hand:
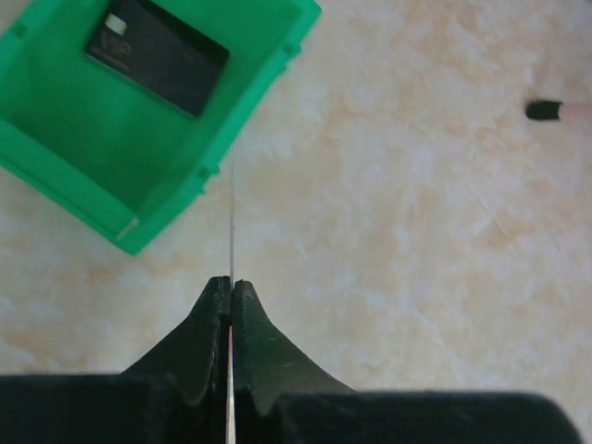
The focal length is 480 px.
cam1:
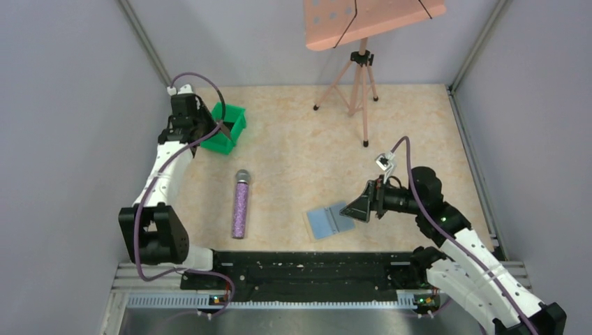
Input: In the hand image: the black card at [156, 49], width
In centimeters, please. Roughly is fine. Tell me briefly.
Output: I'd estimate 5 cm.
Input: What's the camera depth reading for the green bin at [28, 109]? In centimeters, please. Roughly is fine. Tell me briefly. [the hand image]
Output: Depth: 30 cm.
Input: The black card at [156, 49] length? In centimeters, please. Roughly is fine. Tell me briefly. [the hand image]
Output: close to 8 cm
